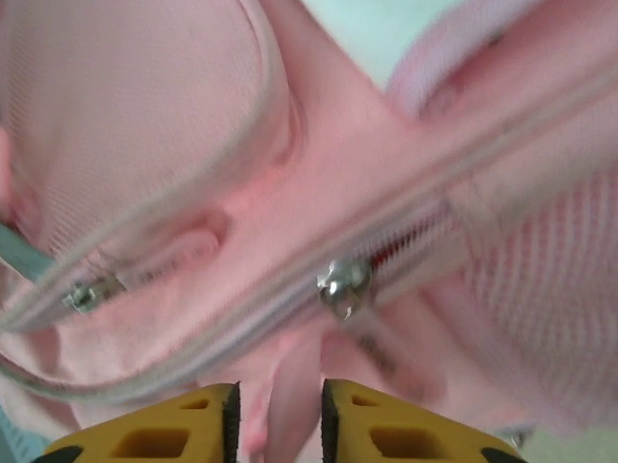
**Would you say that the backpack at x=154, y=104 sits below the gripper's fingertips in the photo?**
no

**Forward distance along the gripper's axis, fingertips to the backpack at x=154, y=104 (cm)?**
approx. 8.0 centimeters

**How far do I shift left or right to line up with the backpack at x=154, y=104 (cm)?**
4.5 centimeters to the left

